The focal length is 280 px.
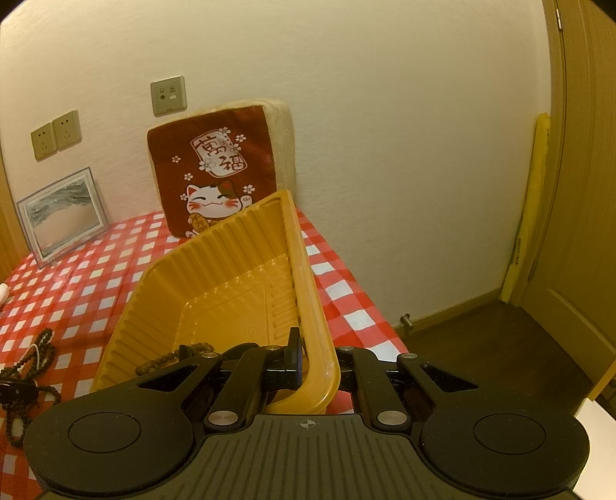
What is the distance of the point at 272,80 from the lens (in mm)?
596

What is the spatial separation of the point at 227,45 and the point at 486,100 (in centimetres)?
87.6

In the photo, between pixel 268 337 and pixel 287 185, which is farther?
pixel 287 185

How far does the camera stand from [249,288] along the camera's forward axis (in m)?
0.298

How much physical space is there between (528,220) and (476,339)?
2.061 ft

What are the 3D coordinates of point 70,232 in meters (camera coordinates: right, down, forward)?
(-0.559, -0.078, 0.506)

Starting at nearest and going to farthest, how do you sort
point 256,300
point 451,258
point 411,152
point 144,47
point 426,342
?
point 256,300 → point 144,47 → point 411,152 → point 451,258 → point 426,342

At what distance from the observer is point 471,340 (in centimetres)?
117.9

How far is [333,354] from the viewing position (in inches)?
3.96

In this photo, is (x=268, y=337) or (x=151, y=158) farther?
(x=151, y=158)

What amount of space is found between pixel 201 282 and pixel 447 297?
1.184 meters

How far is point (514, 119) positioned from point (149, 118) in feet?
4.171

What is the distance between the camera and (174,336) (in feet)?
0.933

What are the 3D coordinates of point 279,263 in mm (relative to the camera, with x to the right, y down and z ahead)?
(-30, -3, 309)

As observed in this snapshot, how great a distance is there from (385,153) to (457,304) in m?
0.873

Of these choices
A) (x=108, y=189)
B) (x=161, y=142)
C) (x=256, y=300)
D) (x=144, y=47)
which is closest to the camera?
(x=256, y=300)

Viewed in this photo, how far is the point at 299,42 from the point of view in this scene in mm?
557

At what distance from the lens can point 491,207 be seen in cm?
102.4

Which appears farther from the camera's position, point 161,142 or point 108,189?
point 108,189

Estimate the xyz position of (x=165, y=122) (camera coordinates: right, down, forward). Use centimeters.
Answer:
(-23.9, -24.1, 40.0)

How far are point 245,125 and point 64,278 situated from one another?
18.21 inches

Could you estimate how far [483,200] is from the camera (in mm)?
991

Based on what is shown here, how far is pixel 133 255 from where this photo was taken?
476 mm
